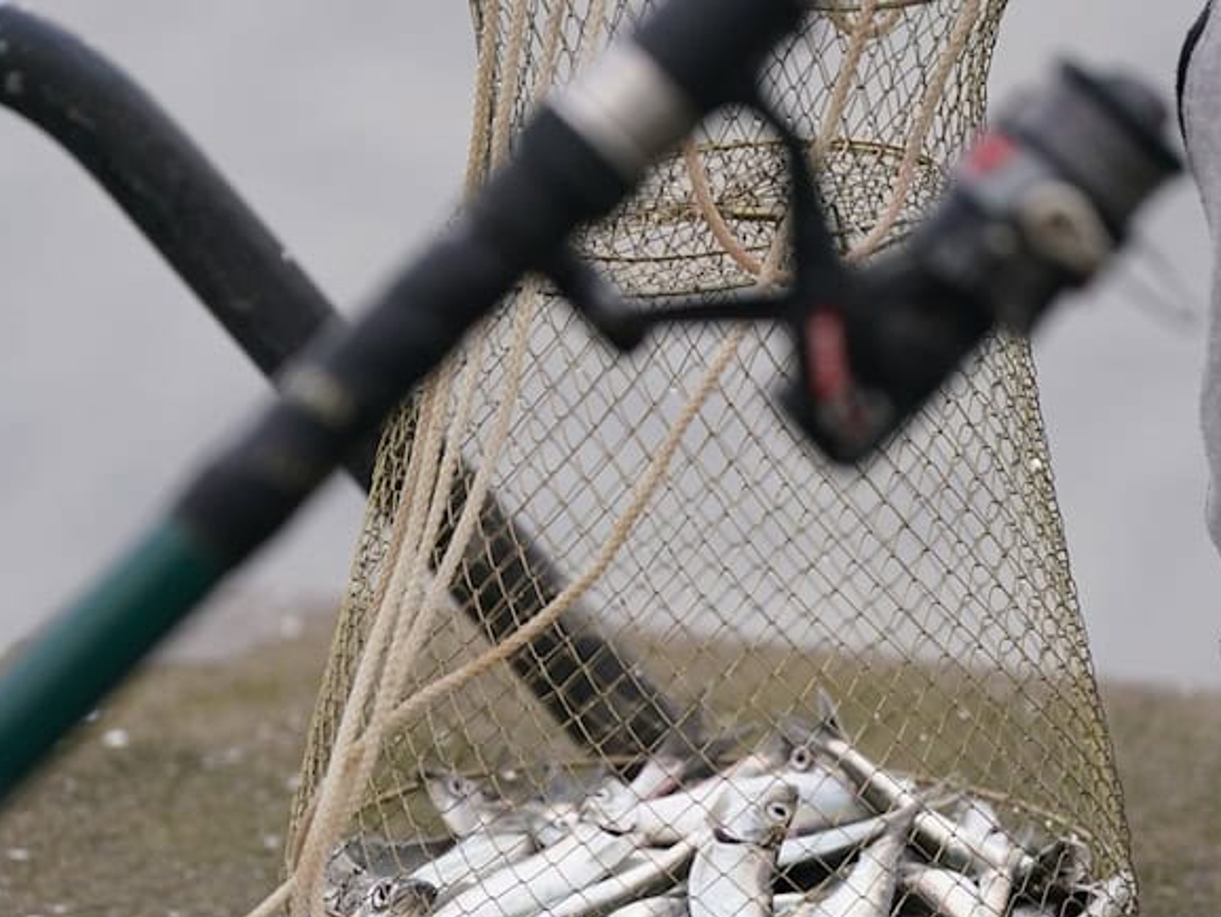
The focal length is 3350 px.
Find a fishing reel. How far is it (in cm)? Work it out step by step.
Position in the image: (945, 267)
Edges: (622, 349), (1167, 140)
Span in the image = √((1167 - 622)² + (349 - 140)²) = 584 px
Real span ≈ 14.7 cm
Distance = focal length × real span / span in the image = 3350 × 14.7 / 584 = 84.3 cm
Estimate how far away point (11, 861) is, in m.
1.494
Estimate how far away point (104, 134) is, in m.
1.175
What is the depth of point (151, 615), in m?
0.857
